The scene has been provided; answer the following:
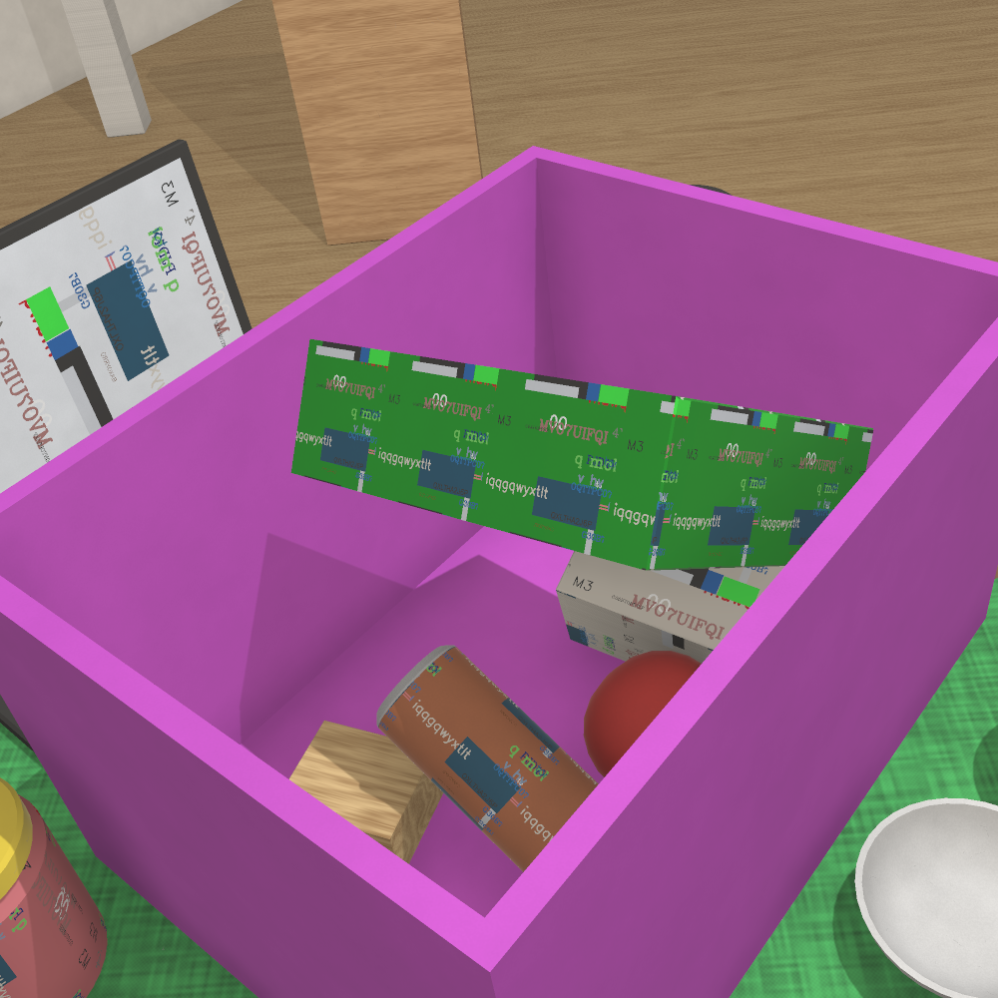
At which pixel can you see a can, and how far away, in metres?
(484, 753), 0.543 metres

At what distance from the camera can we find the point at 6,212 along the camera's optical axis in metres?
3.258

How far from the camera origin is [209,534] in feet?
1.934

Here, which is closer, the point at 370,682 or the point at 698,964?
the point at 698,964

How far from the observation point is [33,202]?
10.784ft

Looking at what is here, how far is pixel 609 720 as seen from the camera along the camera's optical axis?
1.881 feet

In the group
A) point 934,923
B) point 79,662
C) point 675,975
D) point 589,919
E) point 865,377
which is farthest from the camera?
point 865,377

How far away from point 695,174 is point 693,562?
271.0cm

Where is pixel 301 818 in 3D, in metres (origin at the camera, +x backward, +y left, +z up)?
(-0.364, 0.059, -0.097)

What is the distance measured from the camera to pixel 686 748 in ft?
1.235

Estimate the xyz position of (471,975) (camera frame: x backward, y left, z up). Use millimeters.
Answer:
(-333, 8, -131)

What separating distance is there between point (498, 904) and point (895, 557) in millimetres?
238

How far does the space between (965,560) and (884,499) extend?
0.547 ft

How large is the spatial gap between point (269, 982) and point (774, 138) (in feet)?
9.580

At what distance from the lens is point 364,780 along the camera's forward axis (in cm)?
59.5

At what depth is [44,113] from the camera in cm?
376.7

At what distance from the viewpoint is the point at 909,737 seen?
0.625 m

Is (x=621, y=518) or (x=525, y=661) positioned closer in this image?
(x=621, y=518)
